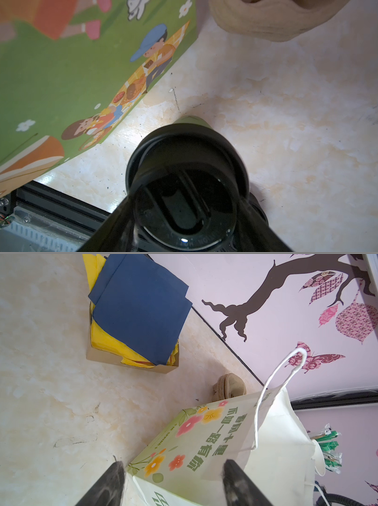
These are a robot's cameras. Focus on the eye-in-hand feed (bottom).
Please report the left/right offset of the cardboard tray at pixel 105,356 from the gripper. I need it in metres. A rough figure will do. 0.13 metres left
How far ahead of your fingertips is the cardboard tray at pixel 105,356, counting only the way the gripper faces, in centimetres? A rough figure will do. 25 centimetres
